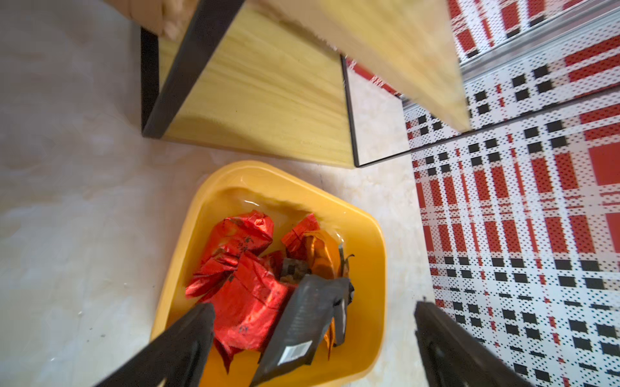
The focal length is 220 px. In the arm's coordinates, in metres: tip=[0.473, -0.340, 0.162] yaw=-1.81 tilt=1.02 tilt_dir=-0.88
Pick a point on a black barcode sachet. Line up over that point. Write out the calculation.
Black barcode sachet: pixel (302, 322)
Spot straight below the gripper: (228, 293)
Error right in the picture ≈ 0.058 m
Error up in the picture ≈ -0.024 m
Picture right, in the arm's axes = (cos(yaw), sin(yaw)) = (cos(-1.81), sin(-1.81)) = (-0.237, -0.972)
Picture up, in the arm's axes = (-sin(yaw), cos(yaw)) = (0.972, -0.237)
Move = error right * picture right + error up * picture up = 0.058 * (-0.237, -0.972) + (-0.024) * (0.972, -0.237) = (-0.037, -0.051) m
Goal = tip + move = (0.473, -0.340) + (-0.037, -0.051) = (0.436, -0.391) m
Length of the move = sqrt((-0.037)^2 + (-0.051)^2) = 0.063 m
Lined up to begin with (within 0.02 m)? 0.063 >= 0.02, so no
